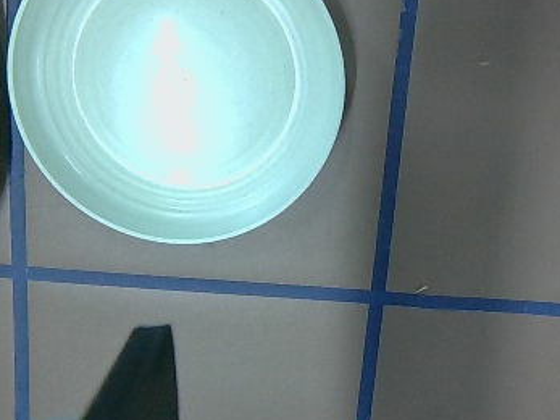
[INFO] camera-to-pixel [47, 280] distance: 20.6 inches
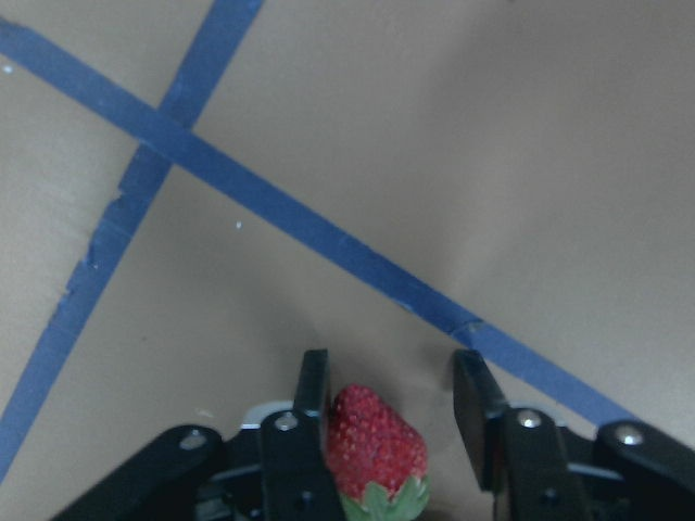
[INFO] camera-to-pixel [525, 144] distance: 5.1 inches
